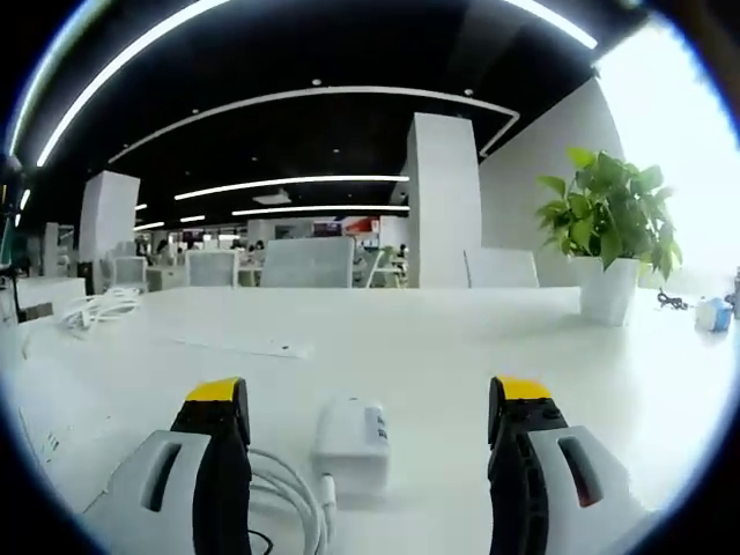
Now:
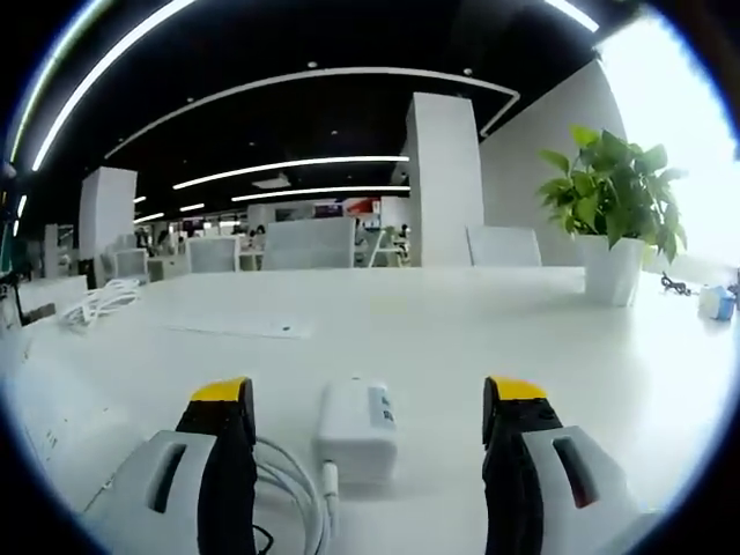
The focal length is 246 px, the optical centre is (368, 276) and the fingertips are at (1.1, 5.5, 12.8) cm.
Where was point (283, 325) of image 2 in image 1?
[283, 344]
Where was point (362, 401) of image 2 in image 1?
[359, 419]
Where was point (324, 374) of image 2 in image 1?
[322, 393]
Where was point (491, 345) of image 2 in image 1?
[486, 366]
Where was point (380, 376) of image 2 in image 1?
[376, 397]
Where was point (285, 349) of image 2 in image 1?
[283, 368]
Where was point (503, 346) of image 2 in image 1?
[498, 367]
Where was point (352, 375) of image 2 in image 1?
[349, 395]
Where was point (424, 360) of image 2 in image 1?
[420, 381]
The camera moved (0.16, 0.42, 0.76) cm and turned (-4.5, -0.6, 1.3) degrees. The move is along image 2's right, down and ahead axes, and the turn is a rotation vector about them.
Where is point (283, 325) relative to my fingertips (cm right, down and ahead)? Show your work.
Match in image 1: (283, 344)
Lens distortion: small
Corrected for the turn = (283, 344) rotated by (4.5, 0.6, -1.3) degrees = (289, 325)
Parallax in x = 289 - 283 = 6 px, too small to triangulate
Estimated depth ≈ 31.2 cm
Right of the camera ≈ -11.4 cm
Down from the camera ≈ 6.6 cm
From the fingertips = (right, down, depth) - fingertips = (-11.4, 6.6, 31.2) - (1.1, 5.5, 12.8) = (-12.5, 1.1, 18.4) cm
Would the fingertips close on that exact spot? no
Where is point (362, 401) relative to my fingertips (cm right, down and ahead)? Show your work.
Match in image 1: (359, 419)
Lens distortion: too large to triangulate
Estimated depth ≈ 10.4 cm
Right of the camera ≈ -0.3 cm
Down from the camera ≈ 5.8 cm
From the fingertips = (right, down, depth) - fingertips = (-0.3, 5.8, 10.4) - (1.1, 5.5, 12.8) = (-1.4, 0.3, -2.4) cm
Would the fingertips close on that exact spot? yes
